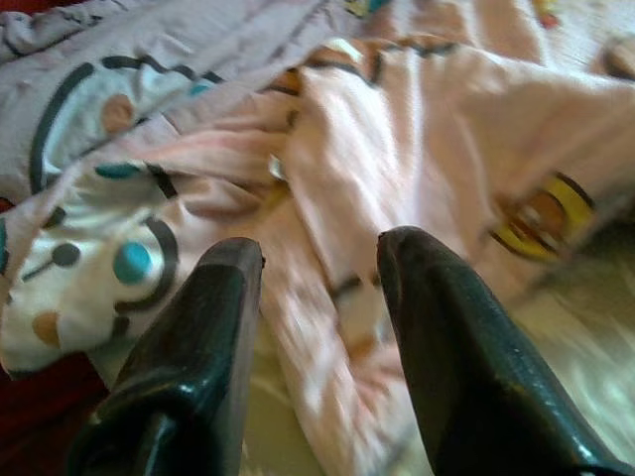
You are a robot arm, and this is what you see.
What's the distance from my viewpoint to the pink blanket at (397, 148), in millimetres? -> roughly 297 millimetres
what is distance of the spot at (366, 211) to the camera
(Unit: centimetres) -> roughly 25.2 centimetres
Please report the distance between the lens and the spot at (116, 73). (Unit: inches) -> roughly 13.7 inches
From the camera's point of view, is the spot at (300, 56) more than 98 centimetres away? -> no
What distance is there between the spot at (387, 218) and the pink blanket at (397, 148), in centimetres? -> roughly 6.9 centimetres
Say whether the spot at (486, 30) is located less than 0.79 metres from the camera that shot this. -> yes
